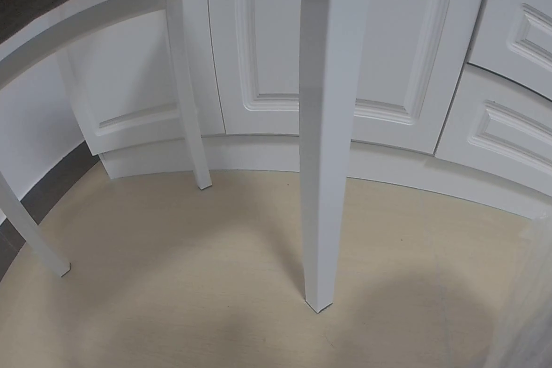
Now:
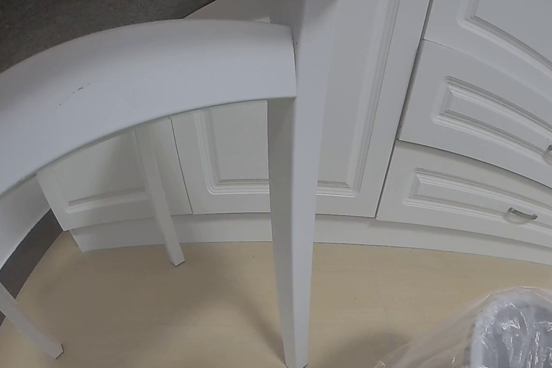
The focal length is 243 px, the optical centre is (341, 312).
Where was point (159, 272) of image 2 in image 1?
[183, 195]
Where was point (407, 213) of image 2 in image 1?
[471, 155]
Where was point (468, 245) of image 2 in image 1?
[535, 209]
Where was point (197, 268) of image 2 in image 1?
[224, 192]
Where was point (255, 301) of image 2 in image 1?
[282, 228]
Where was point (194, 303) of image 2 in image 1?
[213, 225]
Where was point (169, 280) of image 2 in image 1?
[191, 202]
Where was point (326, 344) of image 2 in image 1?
[360, 283]
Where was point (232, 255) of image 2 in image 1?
[264, 182]
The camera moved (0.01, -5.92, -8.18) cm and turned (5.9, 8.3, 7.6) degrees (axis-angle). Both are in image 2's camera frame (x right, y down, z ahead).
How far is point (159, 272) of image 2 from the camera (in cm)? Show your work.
In image 1: (183, 195)
Lens distortion: too large to triangulate
Depth ~ 46.0 cm
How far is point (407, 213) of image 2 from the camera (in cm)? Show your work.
In image 1: (471, 155)
Lens distortion: too large to triangulate
Depth ~ 51.9 cm
